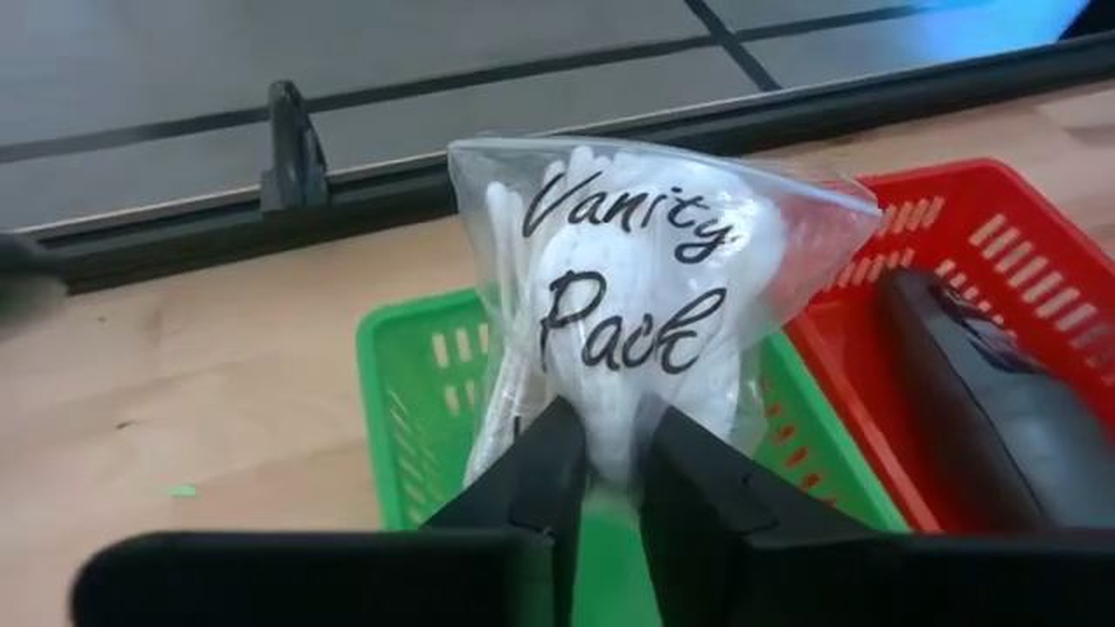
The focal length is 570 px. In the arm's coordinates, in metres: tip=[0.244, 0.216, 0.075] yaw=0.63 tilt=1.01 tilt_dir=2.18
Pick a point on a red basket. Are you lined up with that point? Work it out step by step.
Red basket: pixel (973, 227)
Spot straight below the gripper: (613, 417)
Gap right in the picture ≈ 0.146 m
Gap up in the picture ≈ 0.103 m
Picture right, in the arm's axes = (cos(yaw), sin(yaw)) = (cos(0.63), sin(0.63)) = (0.808, 0.589)
Picture up, in the arm's axes = (-sin(yaw), cos(yaw)) = (-0.589, 0.808)
Move = gap right × picture right + gap up × picture up = 0.146 × (0.808, 0.589) + 0.103 × (-0.589, 0.808) = (0.057, 0.169) m
Goal = tip + move = (0.244, 0.216) + (0.057, 0.169) = (0.301, 0.385) m
Distance to move = √(0.057² + 0.169²) = 0.178 m
Lined up (within 0.02 m)? 0.178 ≥ 0.02, so no
